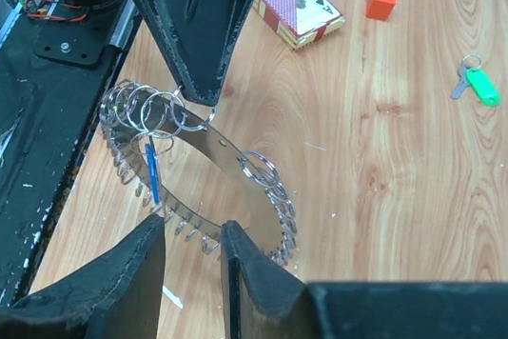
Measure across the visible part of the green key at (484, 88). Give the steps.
Physical size ≈ 4.8 cm
Edge pixels: (471, 69), (496, 106)
Apparent size = √((496 − 471)² + (106 − 69)²) = 45 px
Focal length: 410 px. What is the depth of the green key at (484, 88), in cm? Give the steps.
Depth = focal length × physical size ÷ apparent size = 410 × 4.8 ÷ 45 = 43.7 cm
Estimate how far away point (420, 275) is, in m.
0.351
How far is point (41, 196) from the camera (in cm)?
36.7
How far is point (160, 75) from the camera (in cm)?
42.9
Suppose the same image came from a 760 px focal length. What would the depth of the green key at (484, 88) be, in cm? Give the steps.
Depth = focal length × physical size ÷ apparent size = 760 × 4.8 ÷ 45 = 81.1 cm
